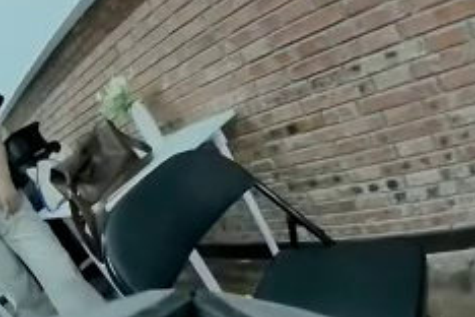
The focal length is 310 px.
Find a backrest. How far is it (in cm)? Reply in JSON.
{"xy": [155, 228], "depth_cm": 59.4}
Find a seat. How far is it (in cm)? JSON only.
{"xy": [370, 285], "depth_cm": 53.6}
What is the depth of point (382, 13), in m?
0.735
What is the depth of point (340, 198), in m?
1.057
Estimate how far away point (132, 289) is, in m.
0.491
